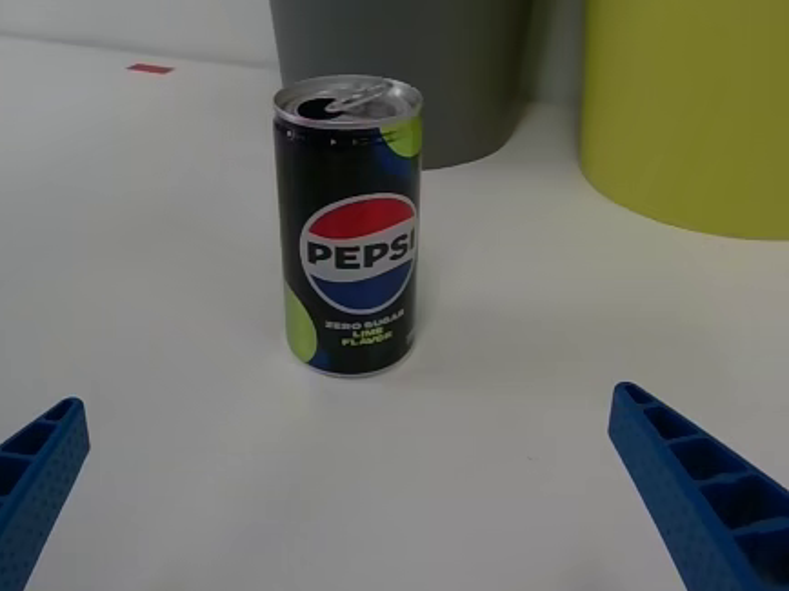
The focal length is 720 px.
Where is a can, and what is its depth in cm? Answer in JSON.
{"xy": [348, 170], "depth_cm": 23.2}
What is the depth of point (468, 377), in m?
0.272
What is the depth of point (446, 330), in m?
0.300
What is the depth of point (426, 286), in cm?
33.0
